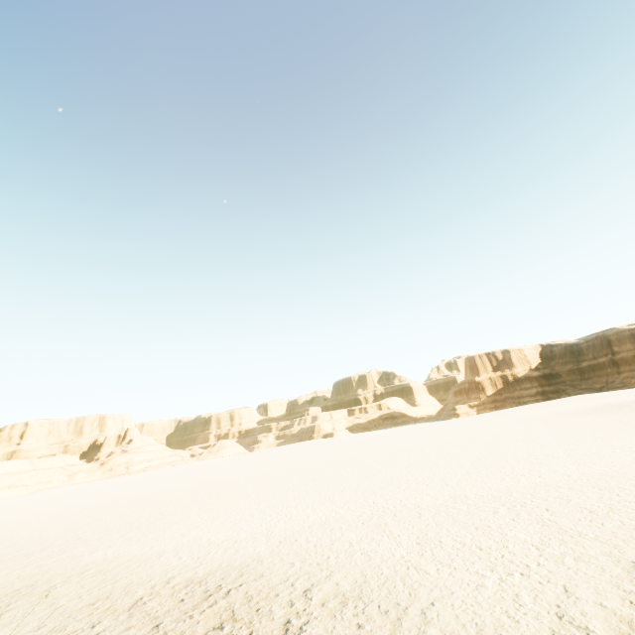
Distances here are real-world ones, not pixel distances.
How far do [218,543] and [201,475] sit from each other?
33.3 meters

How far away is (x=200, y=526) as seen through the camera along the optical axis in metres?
11.7

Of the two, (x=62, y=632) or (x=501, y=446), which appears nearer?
(x=62, y=632)

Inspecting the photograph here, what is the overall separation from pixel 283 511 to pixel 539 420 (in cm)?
3261

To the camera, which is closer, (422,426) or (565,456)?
(565,456)

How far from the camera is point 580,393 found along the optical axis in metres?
69.9

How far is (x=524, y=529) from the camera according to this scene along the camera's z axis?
6.44 m

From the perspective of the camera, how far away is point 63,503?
32.6 m

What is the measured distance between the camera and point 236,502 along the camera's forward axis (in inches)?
607

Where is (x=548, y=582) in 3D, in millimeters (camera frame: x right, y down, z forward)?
(3258, 3749, 4484)

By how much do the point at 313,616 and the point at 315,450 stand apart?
47374mm

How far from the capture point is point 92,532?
46.7 ft

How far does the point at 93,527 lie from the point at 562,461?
2095cm

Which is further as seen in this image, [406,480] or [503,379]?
[503,379]

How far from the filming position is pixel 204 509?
15.0 metres

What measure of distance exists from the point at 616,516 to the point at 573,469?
16.4 feet

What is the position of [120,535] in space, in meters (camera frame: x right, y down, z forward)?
(-7.80, 8.63, 12.58)

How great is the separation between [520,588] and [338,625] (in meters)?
2.59

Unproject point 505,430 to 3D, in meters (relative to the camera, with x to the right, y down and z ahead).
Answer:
(16.96, 10.16, 28.64)

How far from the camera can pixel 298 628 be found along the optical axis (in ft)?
14.6

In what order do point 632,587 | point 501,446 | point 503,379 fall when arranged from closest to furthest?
point 632,587 → point 501,446 → point 503,379

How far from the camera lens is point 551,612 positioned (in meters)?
3.87

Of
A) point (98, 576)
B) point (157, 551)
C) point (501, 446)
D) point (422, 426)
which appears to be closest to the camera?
point (98, 576)
